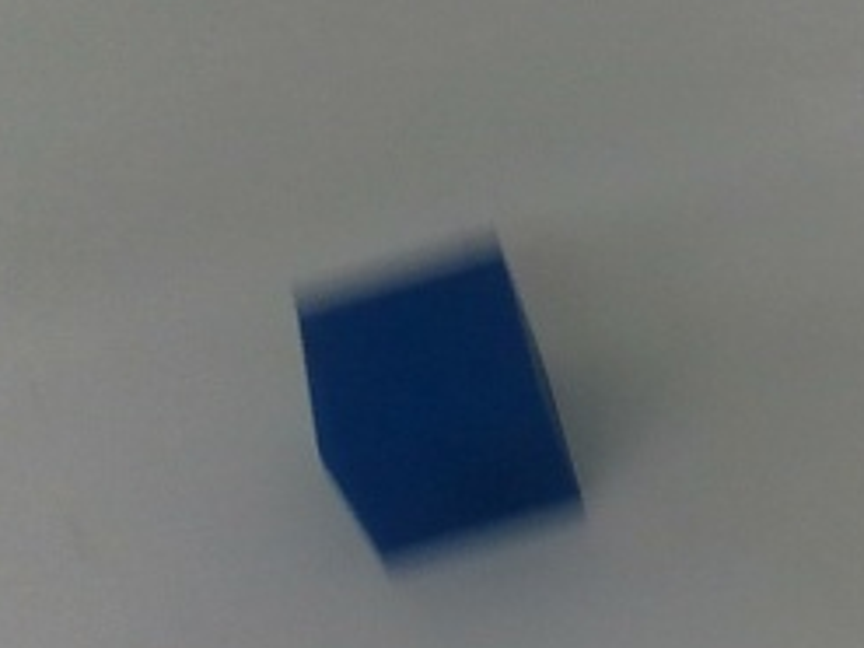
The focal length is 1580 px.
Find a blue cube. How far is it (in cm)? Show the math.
Position in the image: (438, 401)
Edges: (385, 273), (474, 535)
Apparent size = √((474 - 385)² + (535 - 273)²) = 277 px
Physical size ≈ 6.5 cm
Depth = focal length · physical size / apparent size = 1580 · 6.5 / 277 = 37.1 cm
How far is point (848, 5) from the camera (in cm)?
46.8
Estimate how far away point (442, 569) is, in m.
0.38
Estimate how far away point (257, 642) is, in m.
0.38
